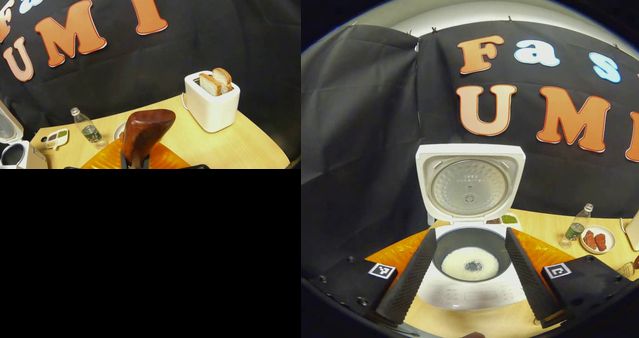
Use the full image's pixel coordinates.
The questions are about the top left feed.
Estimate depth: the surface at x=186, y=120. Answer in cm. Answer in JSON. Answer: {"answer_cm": 49.7}
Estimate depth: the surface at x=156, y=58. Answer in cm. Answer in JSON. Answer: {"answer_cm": 67.4}
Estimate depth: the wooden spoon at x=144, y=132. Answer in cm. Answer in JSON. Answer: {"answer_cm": 7.3}
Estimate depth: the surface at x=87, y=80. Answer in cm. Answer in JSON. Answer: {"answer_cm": 66.1}
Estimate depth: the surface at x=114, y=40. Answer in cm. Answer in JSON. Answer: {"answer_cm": 59.7}
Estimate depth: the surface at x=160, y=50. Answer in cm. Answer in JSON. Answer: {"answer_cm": 66.2}
